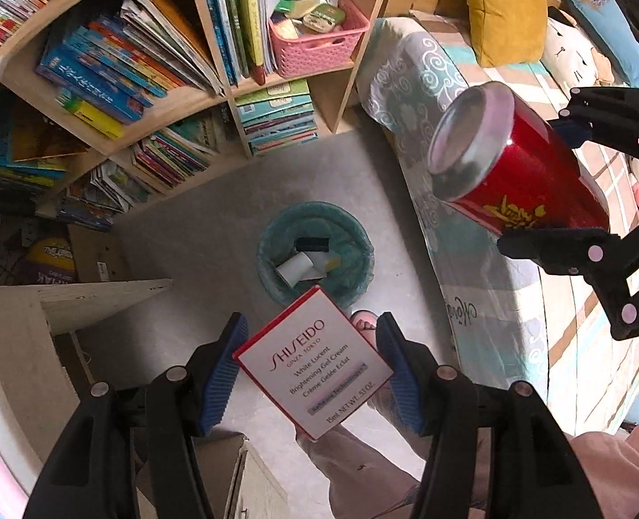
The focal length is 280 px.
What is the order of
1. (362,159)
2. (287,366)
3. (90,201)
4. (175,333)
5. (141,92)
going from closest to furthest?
(287,366) < (141,92) < (90,201) < (175,333) < (362,159)

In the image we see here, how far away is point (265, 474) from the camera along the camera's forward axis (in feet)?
2.369

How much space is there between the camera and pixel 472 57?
17.36 inches

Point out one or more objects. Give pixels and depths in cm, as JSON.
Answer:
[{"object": "can", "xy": [521, 164], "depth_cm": 7.4}, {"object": "teal-lined trash bin", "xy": [315, 255], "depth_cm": 76.4}, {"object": "wooden bookshelf", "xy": [203, 96], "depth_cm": 45.3}, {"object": "pink basket", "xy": [318, 43], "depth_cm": 38.5}]

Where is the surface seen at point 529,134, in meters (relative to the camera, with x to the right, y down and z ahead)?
(0.077, -0.045, 0.070)

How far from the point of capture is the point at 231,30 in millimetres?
314

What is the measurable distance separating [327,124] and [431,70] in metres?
0.473

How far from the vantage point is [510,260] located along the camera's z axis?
45.1cm

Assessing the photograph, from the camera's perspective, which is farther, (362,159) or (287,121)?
(362,159)

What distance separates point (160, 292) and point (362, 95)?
86.4 cm

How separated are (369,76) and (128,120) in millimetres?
593

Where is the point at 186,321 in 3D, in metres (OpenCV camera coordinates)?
(-0.421, 0.198, 0.791)

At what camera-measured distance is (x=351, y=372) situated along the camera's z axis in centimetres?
8.6

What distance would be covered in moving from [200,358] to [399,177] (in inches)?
36.89

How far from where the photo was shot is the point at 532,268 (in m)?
0.435

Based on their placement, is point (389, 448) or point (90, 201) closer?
point (90, 201)

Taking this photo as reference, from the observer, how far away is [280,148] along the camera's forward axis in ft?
2.750

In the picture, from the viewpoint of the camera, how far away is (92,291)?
37.1 centimetres
